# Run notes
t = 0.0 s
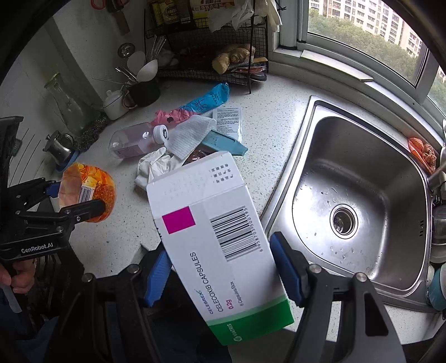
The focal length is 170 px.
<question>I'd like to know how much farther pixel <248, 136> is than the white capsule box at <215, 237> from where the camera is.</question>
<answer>225 mm</answer>
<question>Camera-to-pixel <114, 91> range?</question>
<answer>370 mm</answer>
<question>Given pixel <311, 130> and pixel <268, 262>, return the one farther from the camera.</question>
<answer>pixel <311, 130></answer>
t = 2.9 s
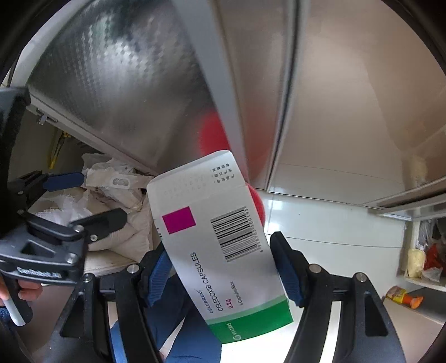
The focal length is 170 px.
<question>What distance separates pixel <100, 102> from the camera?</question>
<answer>159 mm</answer>
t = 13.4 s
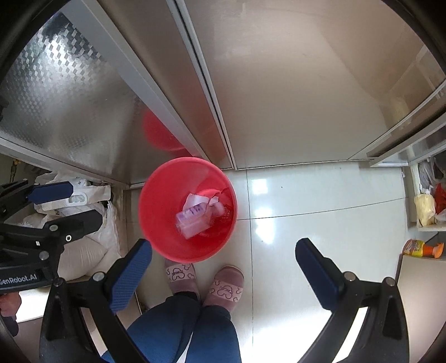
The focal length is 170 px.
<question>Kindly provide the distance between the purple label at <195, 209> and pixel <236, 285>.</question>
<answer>265 mm</answer>
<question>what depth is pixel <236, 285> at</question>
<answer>462 mm</answer>
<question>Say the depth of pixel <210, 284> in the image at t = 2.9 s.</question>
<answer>84 mm</answer>
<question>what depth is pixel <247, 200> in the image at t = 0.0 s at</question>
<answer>89 mm</answer>
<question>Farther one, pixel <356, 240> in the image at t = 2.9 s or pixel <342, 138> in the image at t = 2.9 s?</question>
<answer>pixel <356, 240> in the image at t = 2.9 s</answer>
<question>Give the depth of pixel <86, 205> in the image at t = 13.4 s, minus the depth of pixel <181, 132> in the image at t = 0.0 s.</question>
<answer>83 mm</answer>
